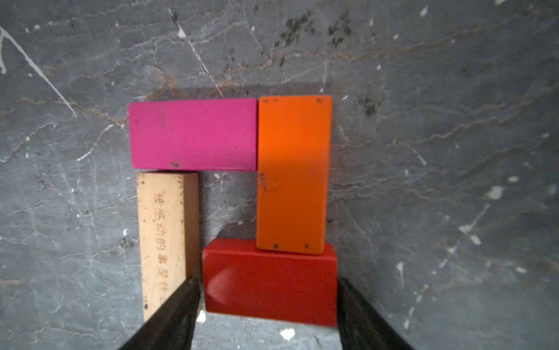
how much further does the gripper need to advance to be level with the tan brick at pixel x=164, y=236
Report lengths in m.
about 0.009 m
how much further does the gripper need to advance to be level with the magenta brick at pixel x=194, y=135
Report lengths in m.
about 0.021 m
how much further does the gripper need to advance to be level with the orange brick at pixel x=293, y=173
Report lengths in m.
about 0.009 m
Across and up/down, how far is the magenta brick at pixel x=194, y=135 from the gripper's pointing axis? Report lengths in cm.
3.4 cm to the left, 6.4 cm up
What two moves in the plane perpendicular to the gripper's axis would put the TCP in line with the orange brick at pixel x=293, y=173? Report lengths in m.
0.009 m to the right, 0.053 m up
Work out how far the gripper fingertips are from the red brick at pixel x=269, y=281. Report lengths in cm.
about 1.2 cm
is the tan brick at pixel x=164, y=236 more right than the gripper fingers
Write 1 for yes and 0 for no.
0
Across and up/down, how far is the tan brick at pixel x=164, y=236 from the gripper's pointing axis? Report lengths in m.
0.051 m to the left, 0.022 m up
